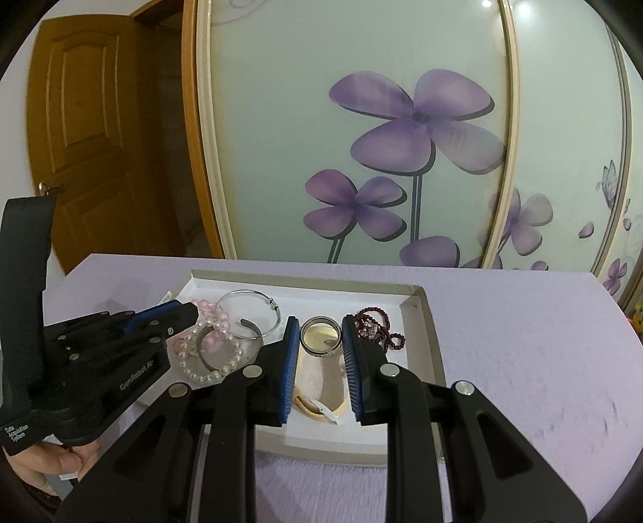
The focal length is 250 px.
Pick the farther one: the point at (223, 346) or the point at (398, 283). the point at (398, 283)
Depth to the point at (394, 111), please. Round it. 49 centimetres
depth of the point at (194, 287)
Round it. 30 centimetres
Is the point at (422, 223) nearer the camera than the point at (321, 105) is? nope
what is distance of the point at (341, 149) to the camera
Round it. 56 centimetres
